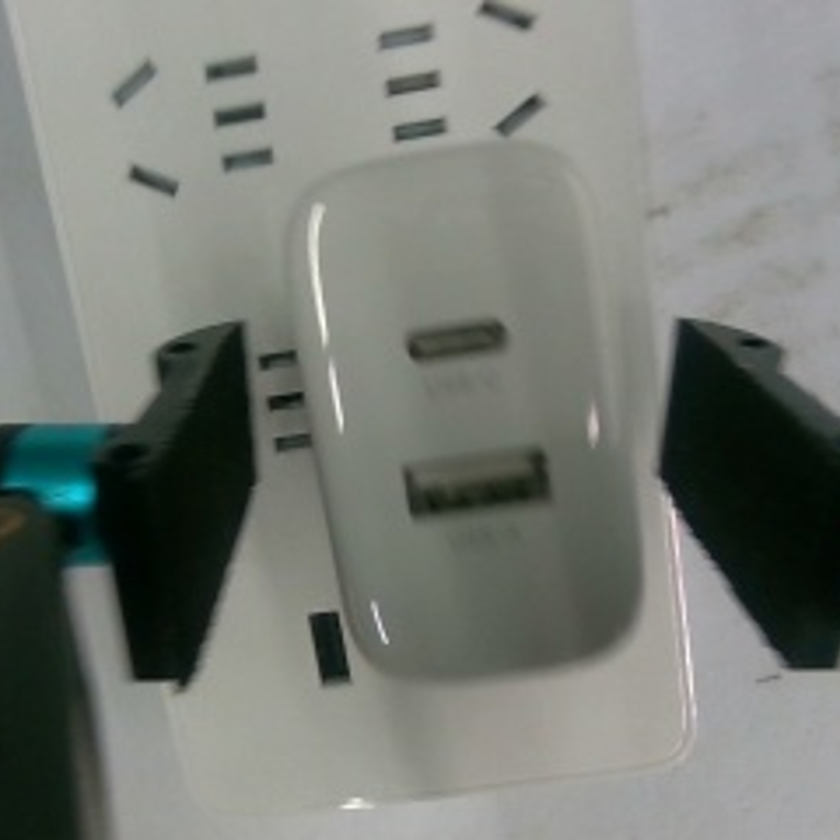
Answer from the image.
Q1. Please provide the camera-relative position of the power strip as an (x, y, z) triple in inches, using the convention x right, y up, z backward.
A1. [-1.1, 1.8, -4.3]

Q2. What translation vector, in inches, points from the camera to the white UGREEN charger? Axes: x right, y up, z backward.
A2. [0.4, 0.0, -4.2]

